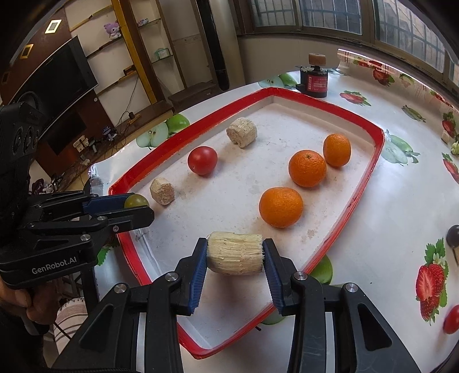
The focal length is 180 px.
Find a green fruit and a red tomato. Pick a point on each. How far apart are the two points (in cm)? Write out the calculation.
Green fruit: pixel (175, 123), depth ≈ 26.3 cm
Red tomato: pixel (203, 158), depth ≈ 17.6 cm
Difference in the image plane ≈ 10.4 cm
Depth difference = 26.3 − 17.6 = 8.7 cm
Straight-line distance = √(difference in the image plane² + depth difference²) = √(10.4² + 8.7²) = 13.6 cm
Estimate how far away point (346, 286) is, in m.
0.06
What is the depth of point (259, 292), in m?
0.12
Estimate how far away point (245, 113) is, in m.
0.26
